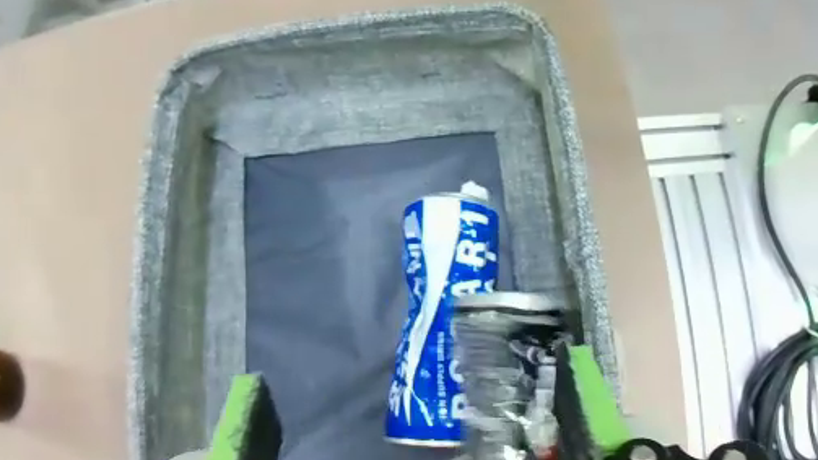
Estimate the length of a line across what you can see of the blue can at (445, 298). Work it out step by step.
Actual span: about 12.6 cm
Edges: (433, 446), (454, 194)
Span in the image = sqrt((454 - 433)^2 + (446 - 194)^2) = 253 px
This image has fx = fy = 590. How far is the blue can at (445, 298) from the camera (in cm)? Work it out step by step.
Depth = focal length * actual span / span in the image = 590 * 12.6 / 253 = 29.4 cm
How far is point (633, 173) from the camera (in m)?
0.349
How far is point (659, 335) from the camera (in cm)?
31.6
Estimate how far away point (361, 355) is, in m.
0.329
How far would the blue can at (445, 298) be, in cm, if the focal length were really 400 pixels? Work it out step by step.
Depth = focal length * actual span / span in the image = 400 * 12.6 / 253 = 19.9 cm
